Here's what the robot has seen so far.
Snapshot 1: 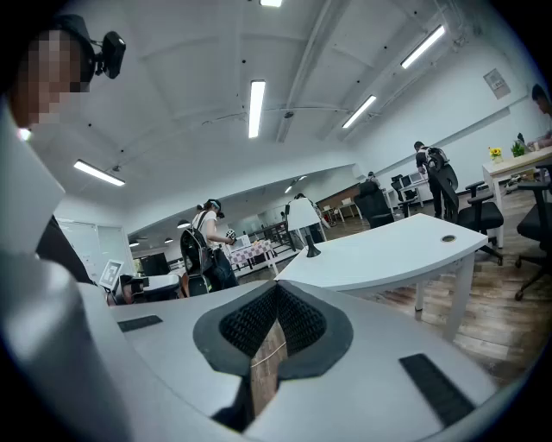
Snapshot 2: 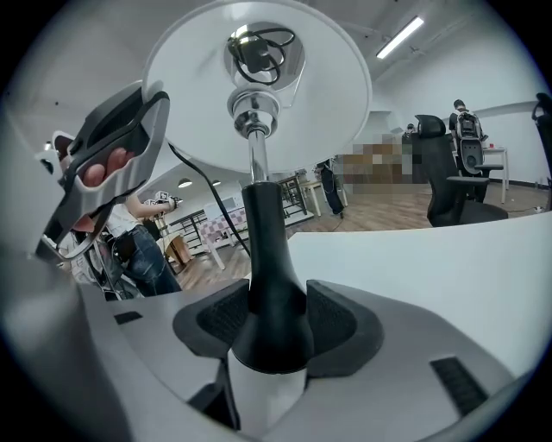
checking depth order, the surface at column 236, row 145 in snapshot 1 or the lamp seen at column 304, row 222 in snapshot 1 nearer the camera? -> The lamp seen at column 304, row 222 in snapshot 1.
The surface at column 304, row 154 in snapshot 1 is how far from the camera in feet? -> About 13.1 feet.
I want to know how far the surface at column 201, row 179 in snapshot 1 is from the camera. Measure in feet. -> About 10.9 feet.
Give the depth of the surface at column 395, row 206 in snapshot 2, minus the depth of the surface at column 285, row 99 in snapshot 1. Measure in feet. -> -1.8 feet.
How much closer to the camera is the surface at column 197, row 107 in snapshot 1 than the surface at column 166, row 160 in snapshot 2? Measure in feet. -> 1.7 feet.
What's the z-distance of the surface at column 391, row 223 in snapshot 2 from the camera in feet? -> About 4.8 feet.
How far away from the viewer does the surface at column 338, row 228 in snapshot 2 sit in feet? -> About 6.4 feet.
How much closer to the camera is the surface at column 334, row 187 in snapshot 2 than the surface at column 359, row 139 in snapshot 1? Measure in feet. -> 4.4 feet.
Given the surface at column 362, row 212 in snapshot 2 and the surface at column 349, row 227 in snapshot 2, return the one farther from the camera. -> The surface at column 362, row 212 in snapshot 2.
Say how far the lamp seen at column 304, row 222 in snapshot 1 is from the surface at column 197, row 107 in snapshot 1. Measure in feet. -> About 10.1 feet.
